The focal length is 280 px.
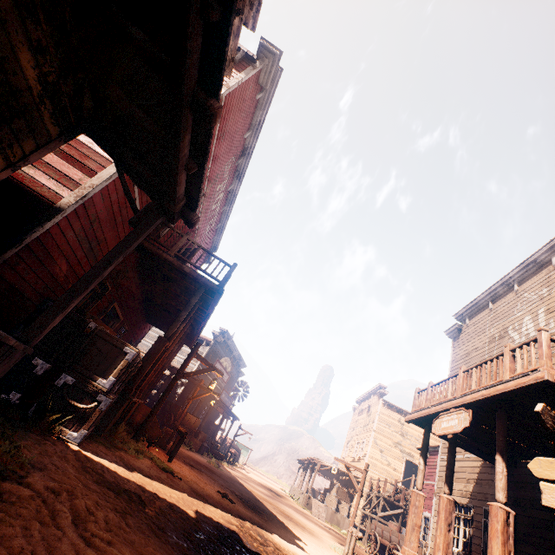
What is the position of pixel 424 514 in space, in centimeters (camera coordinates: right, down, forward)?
(911, 1470, 1720)

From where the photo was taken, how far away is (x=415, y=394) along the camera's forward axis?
1065cm

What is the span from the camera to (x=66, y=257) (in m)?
6.30

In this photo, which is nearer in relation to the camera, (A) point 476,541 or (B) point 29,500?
(B) point 29,500

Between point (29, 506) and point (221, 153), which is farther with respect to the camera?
point (221, 153)

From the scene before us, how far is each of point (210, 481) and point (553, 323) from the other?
43.3 ft

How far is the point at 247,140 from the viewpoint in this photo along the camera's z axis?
44.0ft

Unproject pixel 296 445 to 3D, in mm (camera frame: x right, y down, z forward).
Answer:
(4821, 43386, 71750)

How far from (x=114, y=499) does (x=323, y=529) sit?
16593mm

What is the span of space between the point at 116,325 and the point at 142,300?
194cm

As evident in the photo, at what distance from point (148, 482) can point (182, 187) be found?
5.42m

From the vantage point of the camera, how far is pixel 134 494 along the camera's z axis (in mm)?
4207

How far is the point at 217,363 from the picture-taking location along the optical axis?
26219mm

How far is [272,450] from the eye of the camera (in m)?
71.6

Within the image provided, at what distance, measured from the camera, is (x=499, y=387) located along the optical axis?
6297mm

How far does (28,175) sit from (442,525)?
40.3ft

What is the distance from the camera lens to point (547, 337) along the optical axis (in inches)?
231

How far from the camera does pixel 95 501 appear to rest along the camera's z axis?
3266 millimetres

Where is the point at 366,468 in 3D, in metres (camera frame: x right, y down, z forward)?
(4.21, 9.07, 13.16)

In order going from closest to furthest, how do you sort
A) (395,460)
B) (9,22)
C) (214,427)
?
(9,22) < (395,460) < (214,427)

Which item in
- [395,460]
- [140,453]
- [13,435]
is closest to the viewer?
[13,435]

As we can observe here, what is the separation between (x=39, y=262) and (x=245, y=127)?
9755 mm

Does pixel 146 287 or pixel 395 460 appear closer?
pixel 146 287
